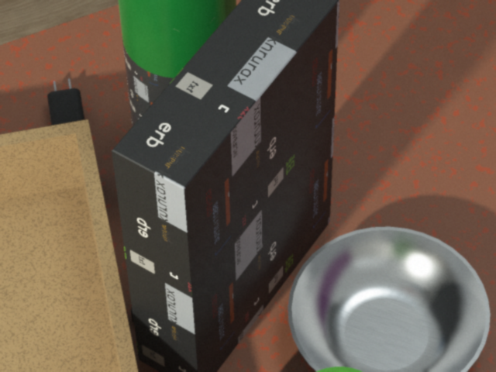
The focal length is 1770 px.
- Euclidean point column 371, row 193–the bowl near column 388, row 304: 0.11 metres
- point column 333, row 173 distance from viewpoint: 1.47 metres
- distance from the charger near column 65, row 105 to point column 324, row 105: 0.29 metres
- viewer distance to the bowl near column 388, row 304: 1.39 metres
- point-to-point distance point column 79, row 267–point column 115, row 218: 0.06 metres
